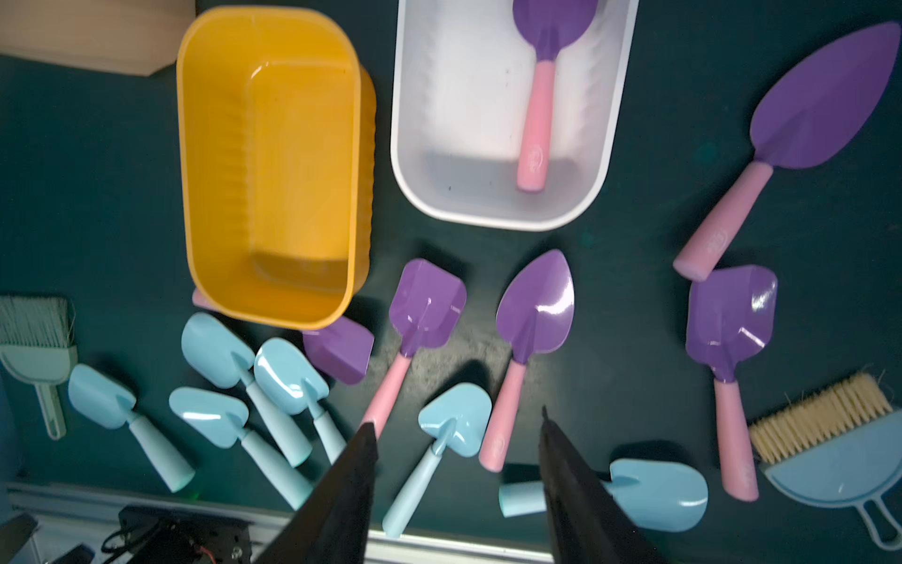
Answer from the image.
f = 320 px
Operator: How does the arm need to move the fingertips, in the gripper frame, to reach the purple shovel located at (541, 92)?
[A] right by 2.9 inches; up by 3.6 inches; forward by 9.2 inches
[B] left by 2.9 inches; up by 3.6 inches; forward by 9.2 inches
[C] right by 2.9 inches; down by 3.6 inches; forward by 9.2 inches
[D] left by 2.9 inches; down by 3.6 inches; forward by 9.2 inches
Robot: A
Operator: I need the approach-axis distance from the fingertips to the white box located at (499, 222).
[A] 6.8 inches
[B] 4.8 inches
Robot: A
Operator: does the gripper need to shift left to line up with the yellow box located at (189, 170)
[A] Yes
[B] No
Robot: A
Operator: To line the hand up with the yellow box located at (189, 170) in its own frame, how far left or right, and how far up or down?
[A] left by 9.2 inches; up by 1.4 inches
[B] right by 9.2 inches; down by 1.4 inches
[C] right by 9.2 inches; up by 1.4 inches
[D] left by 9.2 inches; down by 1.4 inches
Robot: A
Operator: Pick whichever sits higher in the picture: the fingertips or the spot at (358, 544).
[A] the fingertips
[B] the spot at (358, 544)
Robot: A
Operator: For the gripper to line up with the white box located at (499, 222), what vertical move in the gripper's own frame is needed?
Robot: up by 0.3 inches
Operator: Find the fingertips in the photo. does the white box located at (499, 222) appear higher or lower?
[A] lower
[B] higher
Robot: B
